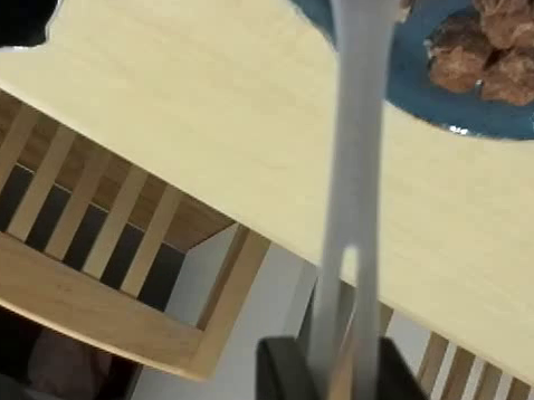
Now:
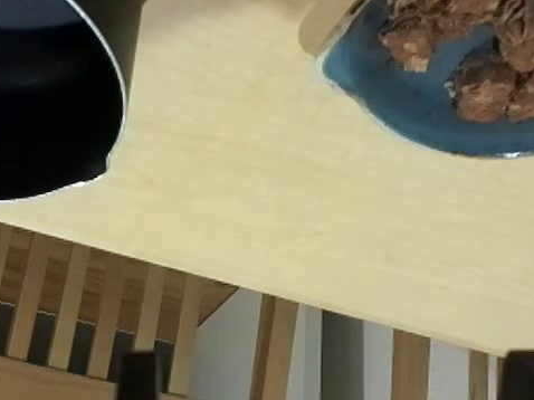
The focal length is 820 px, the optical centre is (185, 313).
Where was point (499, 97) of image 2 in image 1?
[472, 69]
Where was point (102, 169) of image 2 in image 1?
[42, 38]
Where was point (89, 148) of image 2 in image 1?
[37, 13]
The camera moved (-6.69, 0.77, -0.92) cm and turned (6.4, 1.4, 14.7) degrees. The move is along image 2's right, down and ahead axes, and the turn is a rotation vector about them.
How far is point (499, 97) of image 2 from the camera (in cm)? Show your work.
Match in image 1: (472, 69)
Lens distortion: small
With the camera's turn undone = (472, 69) rotated by (-6.4, -1.4, -14.7) degrees = (385, 107)
Parallax in x = 385 - 499 = -114 px
Pixels from centre = 385 - 185 = 200 px
Depth = (focal length × move right - pixels from centre × move ahead) / parallax = (820 × (-6.69) - 200 × (-0.92)) / (-114) = (-5485.8 - (-184)) / (-114) = -5301.8 / (-114) = 46.5 cm
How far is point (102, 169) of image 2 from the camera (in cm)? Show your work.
Match in image 1: (42, 38)
Lens distortion: small
With the camera's turn undone = (42, 38) rotated by (-6.4, -1.4, -14.7) degrees = (-27, 181)
Parallax in x = -27 - 102 = -129 px
Pixels from centre = -27 - 185 = -212 px
Depth = (focal length × move right - pixels from centre × move ahead) / parallax = (820 × (-6.69) - (-212) × (-0.92)) / (-129) = (-5485.8 - 195.04) / (-129) = -5680.84 / (-129) = 44.0 cm
